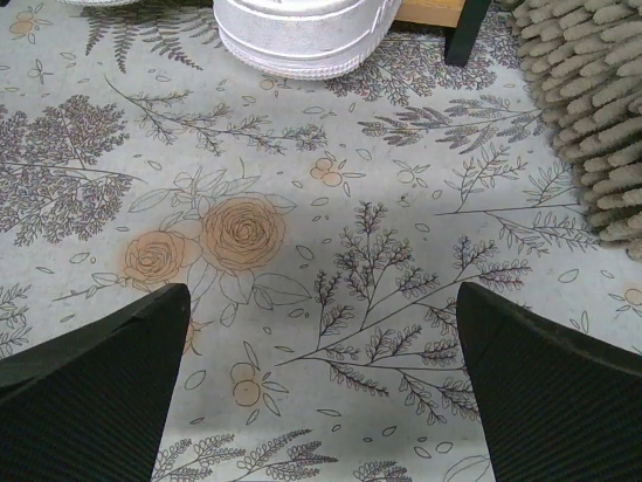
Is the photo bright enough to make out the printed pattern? Yes, it's clearly visible.
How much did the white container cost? The photo can't show that.
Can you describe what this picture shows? Two dark gripper fingers reach over a pale surface printed with flowers and leafy sprigs, with a white rounded container at the top and a shaggy beige-grey chenille-like item at the upper right.
distance the floral tabletop at (298,183) and the surface at (190,183)
Measure in cm. 5.3 centimeters
